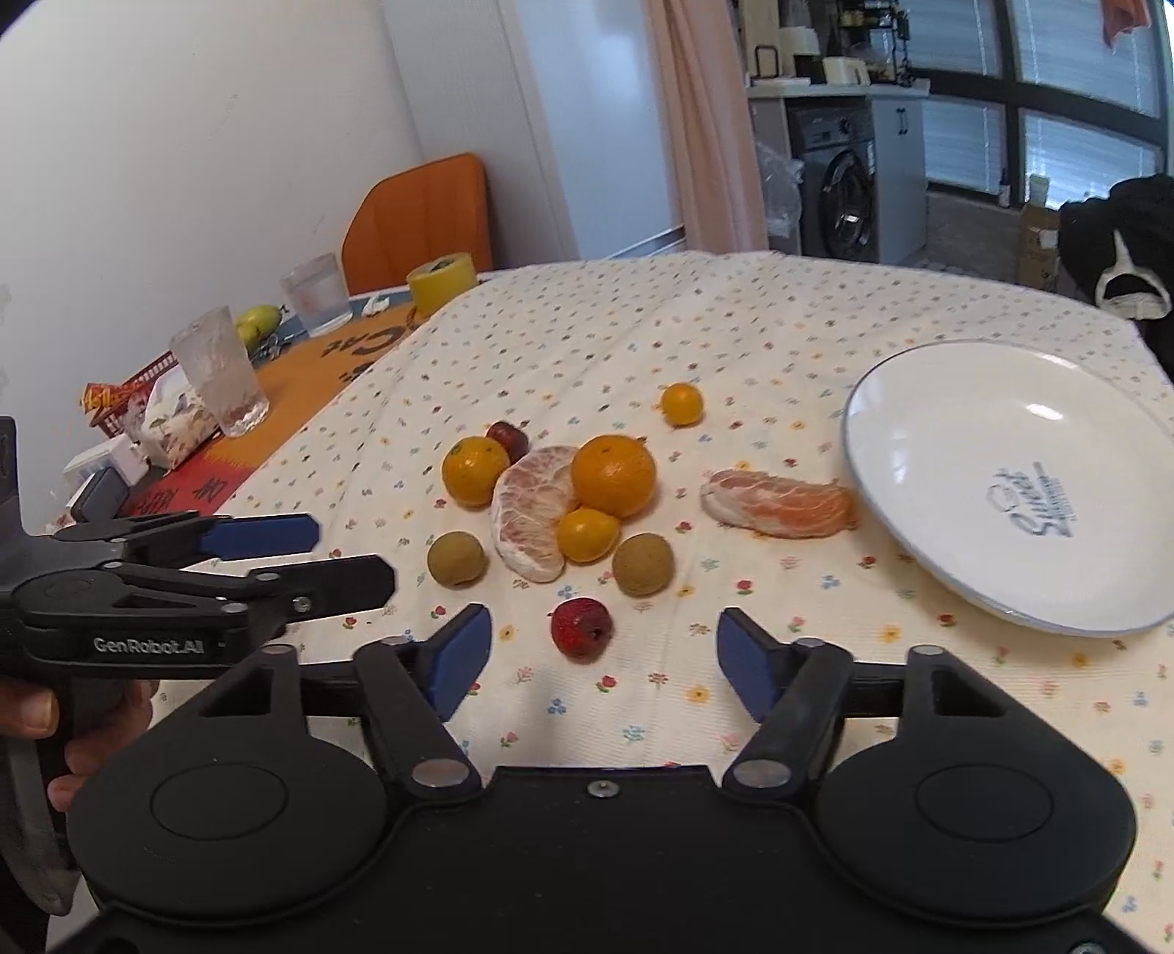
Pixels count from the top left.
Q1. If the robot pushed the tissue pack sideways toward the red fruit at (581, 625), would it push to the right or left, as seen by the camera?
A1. right

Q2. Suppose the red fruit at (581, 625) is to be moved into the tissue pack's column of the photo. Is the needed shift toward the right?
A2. no

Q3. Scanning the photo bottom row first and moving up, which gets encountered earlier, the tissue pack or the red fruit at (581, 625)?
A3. the red fruit

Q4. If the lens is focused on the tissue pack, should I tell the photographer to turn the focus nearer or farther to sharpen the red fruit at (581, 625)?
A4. nearer

